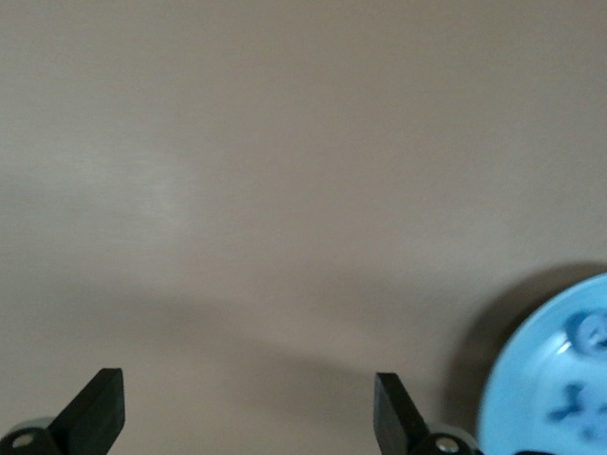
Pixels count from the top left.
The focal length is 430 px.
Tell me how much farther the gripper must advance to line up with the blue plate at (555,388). roughly 9.5 cm
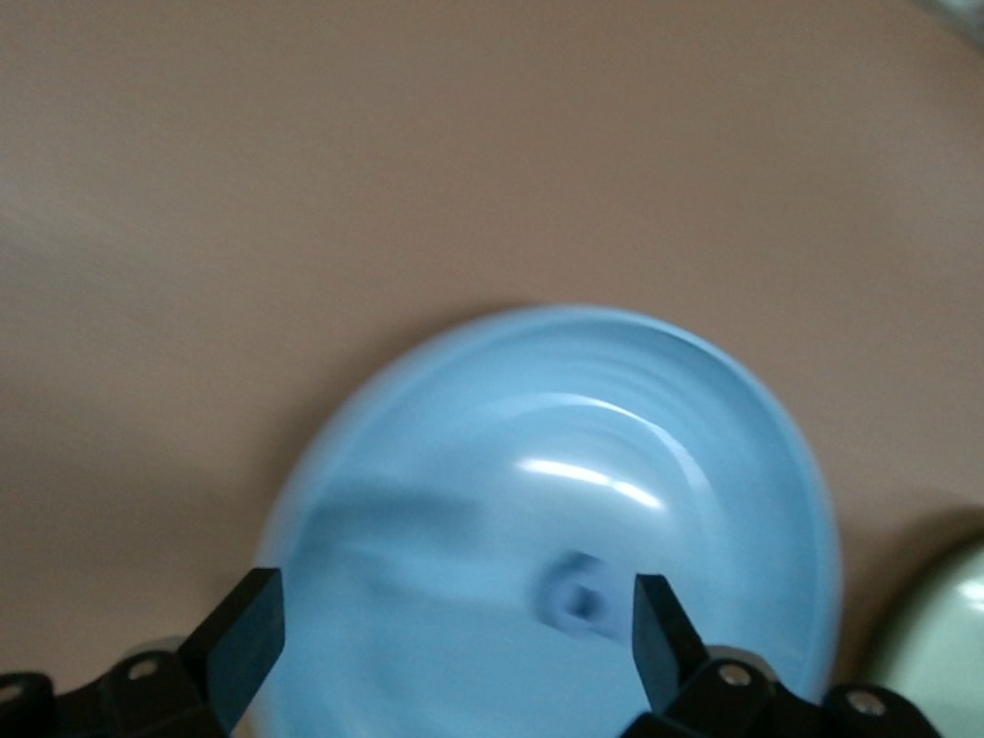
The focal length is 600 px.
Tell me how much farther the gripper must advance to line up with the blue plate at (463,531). roughly 3.8 cm
